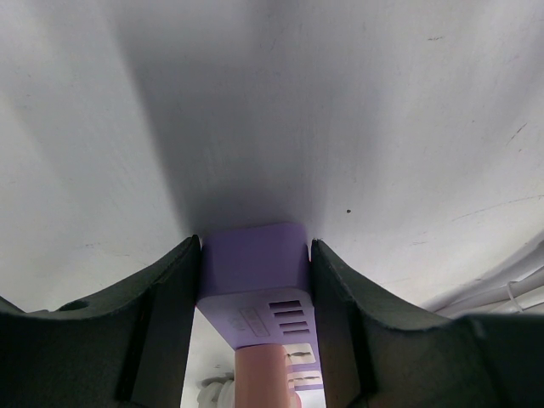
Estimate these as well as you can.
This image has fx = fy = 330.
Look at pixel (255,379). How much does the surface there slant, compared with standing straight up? 4°
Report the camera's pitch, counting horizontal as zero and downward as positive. 43°
